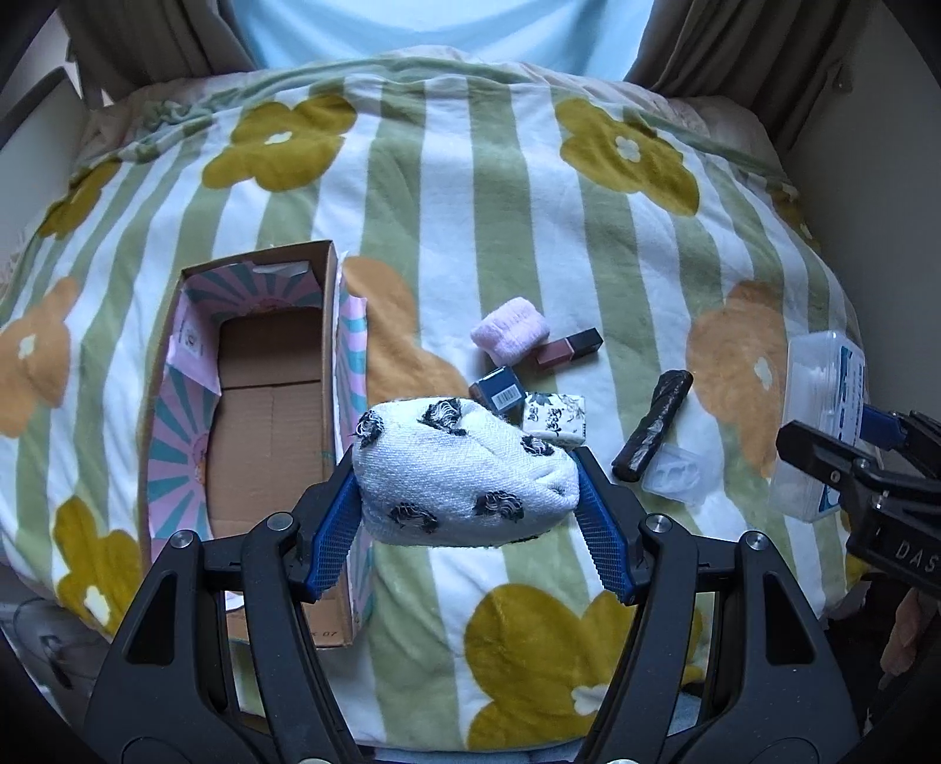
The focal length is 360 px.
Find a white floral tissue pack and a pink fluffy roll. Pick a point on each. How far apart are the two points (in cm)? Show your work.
White floral tissue pack: at (556, 415), depth ≈ 36.4 cm
Pink fluffy roll: at (512, 338), depth ≈ 37.2 cm
Difference across the image ≈ 9.1 cm
Depth difference = 37.2 - 36.4 = 0.8 cm
Total distance = √(difference across the image² + depth difference²) = √(9.1² + 0.8²) = 9.1 cm
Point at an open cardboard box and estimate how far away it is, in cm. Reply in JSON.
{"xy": [265, 412], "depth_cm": 34.3}
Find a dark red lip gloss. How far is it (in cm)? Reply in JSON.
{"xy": [568, 350], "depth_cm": 39.2}
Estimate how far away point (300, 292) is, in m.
0.363
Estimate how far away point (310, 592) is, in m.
0.061
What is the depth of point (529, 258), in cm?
43.4
